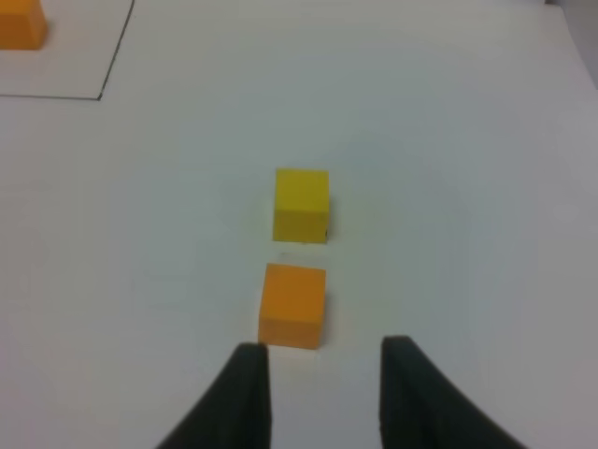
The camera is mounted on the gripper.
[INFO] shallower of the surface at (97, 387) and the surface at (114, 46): surface at (97, 387)
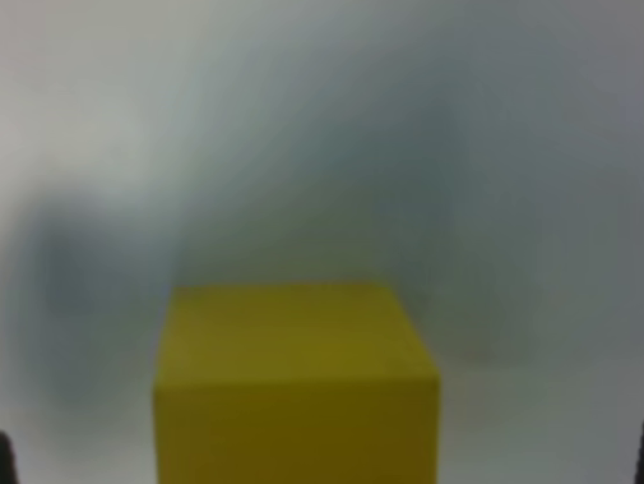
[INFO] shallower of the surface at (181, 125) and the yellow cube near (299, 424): yellow cube near (299, 424)
